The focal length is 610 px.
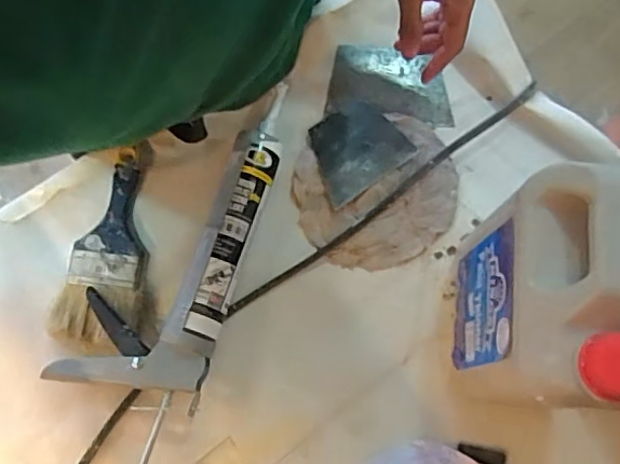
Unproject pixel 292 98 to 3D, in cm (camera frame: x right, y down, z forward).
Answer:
(-2.0, -14.9, 68.7)

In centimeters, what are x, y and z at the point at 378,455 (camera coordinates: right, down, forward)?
(6.6, 21.5, 59.0)

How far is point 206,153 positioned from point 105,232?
132 mm

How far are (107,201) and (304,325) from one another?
0.241 m

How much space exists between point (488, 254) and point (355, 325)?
16.8 cm

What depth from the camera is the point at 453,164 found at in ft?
2.181

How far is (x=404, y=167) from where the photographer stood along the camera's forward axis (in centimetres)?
64.5

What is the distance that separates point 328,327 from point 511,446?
21.1 cm

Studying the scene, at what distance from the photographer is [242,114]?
67.4 cm

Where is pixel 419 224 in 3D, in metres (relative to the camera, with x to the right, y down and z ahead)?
(0.115, -0.007, 0.643)

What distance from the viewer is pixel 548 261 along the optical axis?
17.60 inches

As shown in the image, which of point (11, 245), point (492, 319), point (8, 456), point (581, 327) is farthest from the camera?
point (11, 245)

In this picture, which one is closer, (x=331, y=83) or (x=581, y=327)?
(x=581, y=327)

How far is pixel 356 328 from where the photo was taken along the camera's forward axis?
634 millimetres

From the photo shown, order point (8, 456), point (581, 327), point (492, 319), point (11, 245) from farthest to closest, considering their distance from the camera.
point (11, 245), point (8, 456), point (492, 319), point (581, 327)

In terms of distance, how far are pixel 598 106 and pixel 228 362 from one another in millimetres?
1279

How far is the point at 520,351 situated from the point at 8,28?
1.234ft

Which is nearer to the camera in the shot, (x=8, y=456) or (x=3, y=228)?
(x=8, y=456)

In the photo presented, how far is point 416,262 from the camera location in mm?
647

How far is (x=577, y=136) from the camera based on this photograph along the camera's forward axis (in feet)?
2.093

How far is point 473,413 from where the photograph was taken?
606mm

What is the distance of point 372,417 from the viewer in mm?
607

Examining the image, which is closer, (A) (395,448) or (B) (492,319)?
(B) (492,319)
